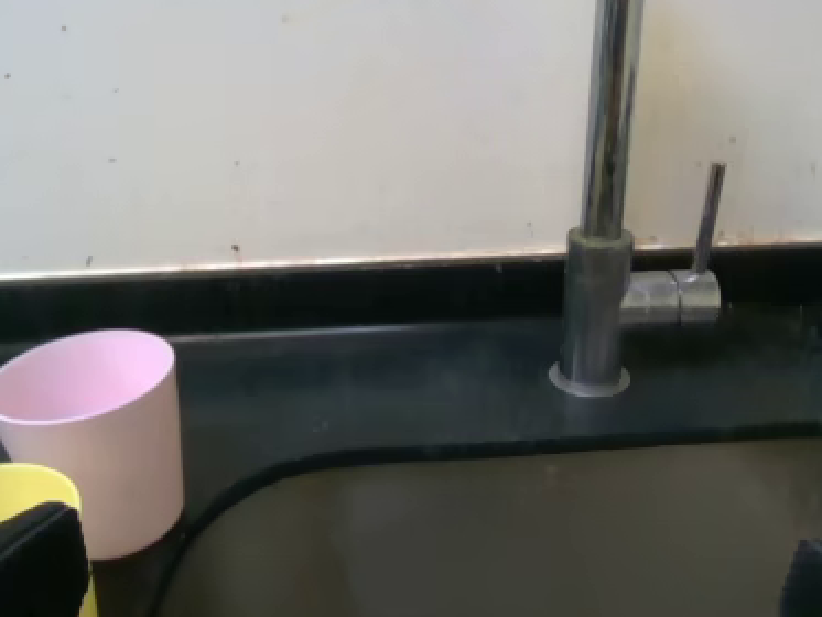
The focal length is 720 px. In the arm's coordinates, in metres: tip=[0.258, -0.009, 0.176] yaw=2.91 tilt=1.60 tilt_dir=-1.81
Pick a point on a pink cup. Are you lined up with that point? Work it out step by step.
Pink cup: at (80, 397)
Going straight down, the gripper lands: below the image
Error right in the image ≈ -0.175 m
Error up in the image ≈ 0.205 m
Image right, in the arm's axes = (cos(yaw), sin(yaw)) = (cos(2.91), sin(2.91)) = (-0.973, 0.230)
Image up, in the arm's axes = (-sin(yaw), cos(yaw)) = (-0.230, -0.973)
Move = error right · image right + error up · image up = -0.175 · (-0.973, 0.230) + 0.205 · (-0.230, -0.973) = (0.123, -0.240) m
New position = tip + move = (0.258, -0.009) + (0.123, -0.240) = (0.381, -0.249) m
Length of the move = √(0.123² + (-0.240)²) = 0.270 m
Lined up (within 0.02 m)? 0.270 ≥ 0.02, so no
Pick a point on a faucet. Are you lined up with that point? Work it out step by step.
Faucet: at (615, 300)
Going straight down, the gripper lands: below the image
Error right in the image ≈ 0.089 m
Error up in the image ≈ 0.290 m
Image right, in the arm's axes = (cos(yaw), sin(yaw)) = (cos(2.91), sin(2.91)) = (-0.973, 0.230)
Image up, in the arm's axes = (-sin(yaw), cos(yaw)) = (-0.230, -0.973)
Move = error right · image right + error up · image up = 0.089 · (-0.973, 0.230) + 0.290 · (-0.230, -0.973) = (-0.153, -0.262) m
New position = tip + move = (0.258, -0.009) + (-0.153, -0.262) = (0.105, -0.271) m
Length of the move = √((-0.153)² + (-0.262)²) = 0.303 m
Lined up (within 0.02 m)? 0.303 ≥ 0.02, so no
